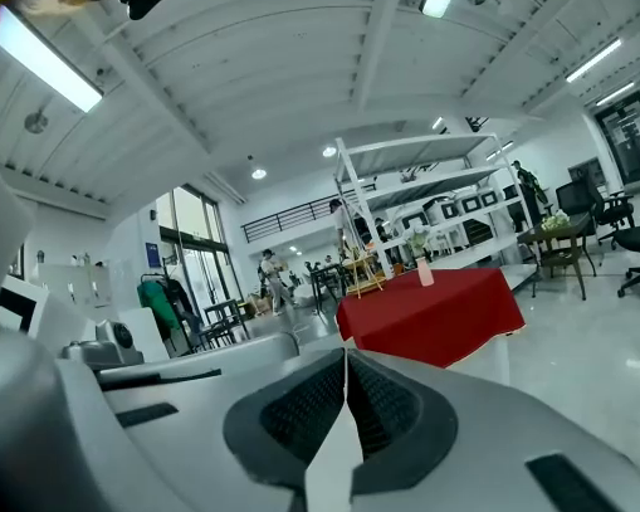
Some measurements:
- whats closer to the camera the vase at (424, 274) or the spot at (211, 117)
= vase at (424, 274)
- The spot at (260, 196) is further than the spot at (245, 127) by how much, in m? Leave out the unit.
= 4.74
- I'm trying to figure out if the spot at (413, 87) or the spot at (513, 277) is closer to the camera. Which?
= spot at (513, 277)
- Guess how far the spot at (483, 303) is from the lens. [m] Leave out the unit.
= 0.53
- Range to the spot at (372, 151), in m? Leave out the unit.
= 1.55
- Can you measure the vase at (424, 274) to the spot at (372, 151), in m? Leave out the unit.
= 1.29
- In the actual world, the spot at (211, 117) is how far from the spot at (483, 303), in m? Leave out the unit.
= 2.72
